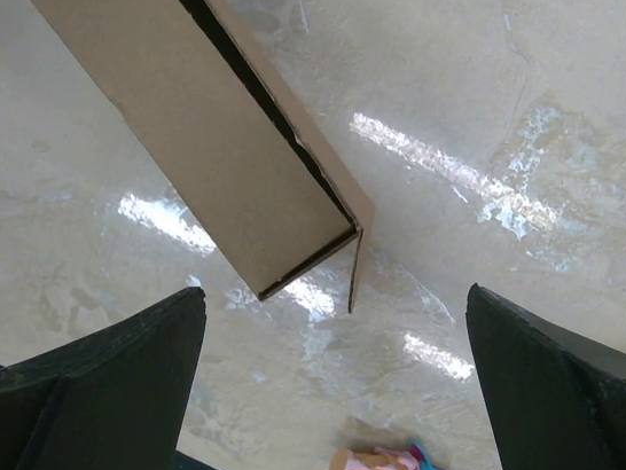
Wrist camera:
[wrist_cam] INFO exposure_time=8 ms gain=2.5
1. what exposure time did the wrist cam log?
8 ms
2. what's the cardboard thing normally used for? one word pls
Packaging
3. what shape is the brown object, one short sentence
It's a long rectangular box shape.
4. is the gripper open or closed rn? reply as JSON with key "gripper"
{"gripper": "open"}
5. Tell which is farther away: the spot at pixel (122, 81) or the spot at pixel (8, 206). Reply in plain English.
Of the spot at pixel (122, 81) and the spot at pixel (8, 206), the camera is farther from the spot at pixel (8, 206).
6. What's the distance from my viewpoint to the box at pixel (192, 109) in cm? Reply in plain English.
From where the picture was taken, the box at pixel (192, 109) is about 17.5 cm away.
